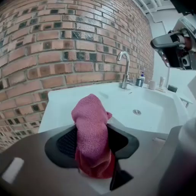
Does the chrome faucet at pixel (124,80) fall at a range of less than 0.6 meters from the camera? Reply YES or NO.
YES
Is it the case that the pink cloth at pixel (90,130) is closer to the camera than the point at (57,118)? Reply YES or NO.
YES
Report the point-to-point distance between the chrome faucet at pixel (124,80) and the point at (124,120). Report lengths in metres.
0.28 meters
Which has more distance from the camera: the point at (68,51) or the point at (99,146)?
the point at (68,51)
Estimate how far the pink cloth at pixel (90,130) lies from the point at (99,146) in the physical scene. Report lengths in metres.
0.03 meters
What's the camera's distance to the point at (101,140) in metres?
0.08 meters
